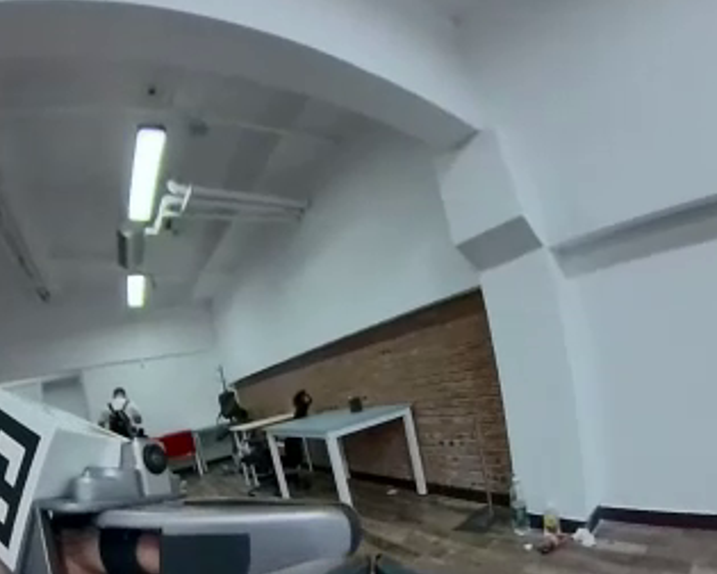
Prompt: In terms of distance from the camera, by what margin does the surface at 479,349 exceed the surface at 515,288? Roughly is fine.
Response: approximately 0.4 m

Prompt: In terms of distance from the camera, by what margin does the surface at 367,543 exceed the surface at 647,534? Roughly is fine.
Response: approximately 0.6 m

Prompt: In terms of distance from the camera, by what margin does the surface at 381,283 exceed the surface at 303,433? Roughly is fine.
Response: approximately 0.4 m

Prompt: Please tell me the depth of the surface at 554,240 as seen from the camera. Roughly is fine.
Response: approximately 1.6 m

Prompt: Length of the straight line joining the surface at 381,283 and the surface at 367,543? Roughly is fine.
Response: approximately 1.8 m

